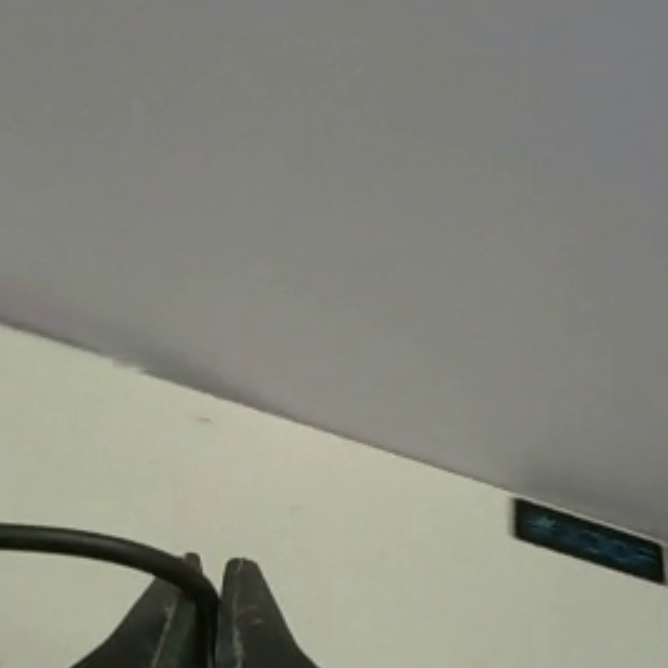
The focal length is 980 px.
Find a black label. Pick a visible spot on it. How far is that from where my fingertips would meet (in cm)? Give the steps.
Where the fingertips would meet: at (211, 582), depth ≈ 14.9 cm
Black label: at (544, 526), depth ≈ 63.5 cm
Ahead = object depth - fingertip depth = 63.5 - 14.9 = 48.6 cm
Right of the fingertips ≈ 19.5 cm
Down from the fingertips ≈ 1.8 cm
Total distance = sqrt(ahead^2 + right^2 + down^2) = sqrt(48.6^2 + 19.5^2 + 1.8^2) = 52.4 cm
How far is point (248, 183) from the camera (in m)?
0.518
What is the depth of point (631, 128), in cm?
45.4
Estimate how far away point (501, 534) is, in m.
0.621
